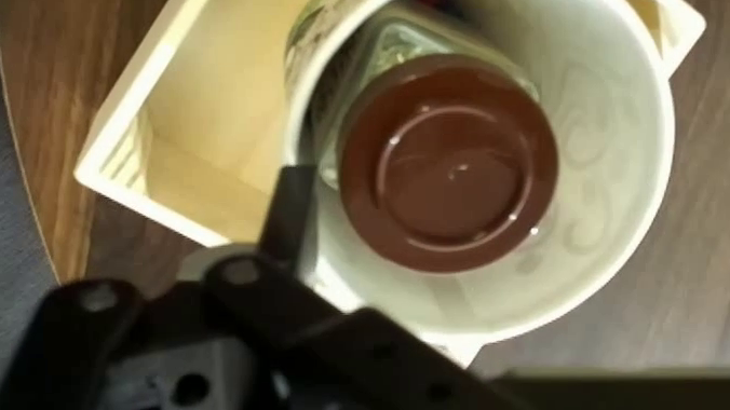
If detections are sorted by top-left-origin y in descending order, which comes first, the paper cup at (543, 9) or the lid?
Answer:
The lid
From which side should air be blown at the paper cup to move it away from the photo's middle, right or left?
Answer:
Left
Scanning the photo from top to bottom, do you reach the paper cup after the lid?
Answer:
No
Ignoring the half of the frame that the paper cup is in, which half remains to look at, right or left?
Answer:
Left
